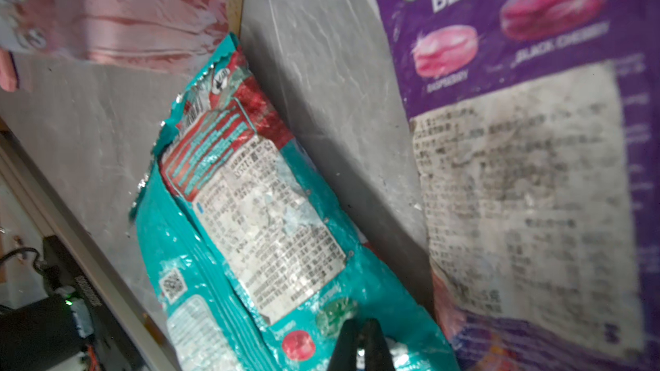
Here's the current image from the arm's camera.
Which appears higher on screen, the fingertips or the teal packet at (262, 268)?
The teal packet at (262, 268) is higher in the photo.

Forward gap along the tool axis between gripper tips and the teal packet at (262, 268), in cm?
About 1.6 cm along the axis.

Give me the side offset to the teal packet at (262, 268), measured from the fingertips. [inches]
Roughly 1.4 in to the left.

